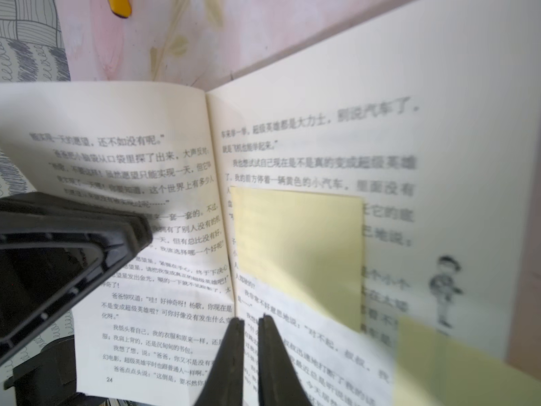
Next: the pale yellow sticky note at (299, 253) or the surface at (199, 251), which is closer to the camera?
=> The pale yellow sticky note at (299, 253).
Which sits closer to the camera, the surface at (305, 172) or the surface at (16, 386), in this frame?
=> The surface at (305, 172).
In the actual world, the surface at (3, 190) is how far from the pale yellow sticky note at (299, 253)?
=> 23.8 inches.
Please tell me the depth of the surface at (225, 57) as seen from the camera.
=> 5.1 inches.
Okay, the surface at (3, 190) versus the surface at (136, 230): which one's closer to the camera?
=> The surface at (136, 230).
Please report the distance between the lens and the surface at (108, 191).
=> 4.3 inches.
How far would I have to move to get from the surface at (16, 386) to the surface at (305, 172) in a straight line?
=> 15.8 inches.
